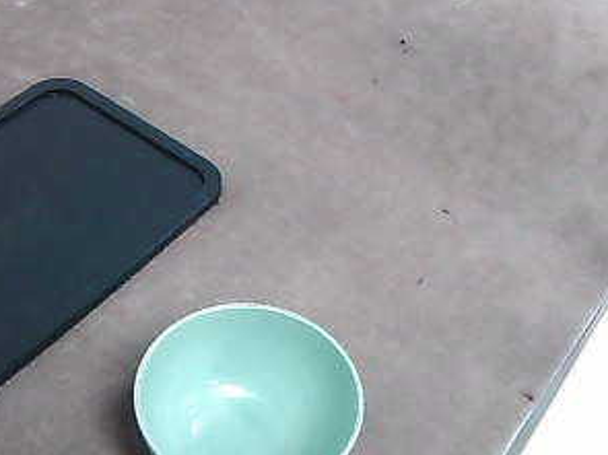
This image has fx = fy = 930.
[request] Between pixel (534,184) and pixel (143,408), what's closest to the camera?
[reply] pixel (143,408)
[request] I want to know how far pixel (170,151) is from the camera. (in cm)
[reply] 66.9 cm
[request] What's the straight distance from pixel (310,184) over to pixel (143,408), in cm?
[reply] 24.6 cm
[request] Please report the distance between the lens and pixel (289,433). (in cm)
[reply] 52.5 cm
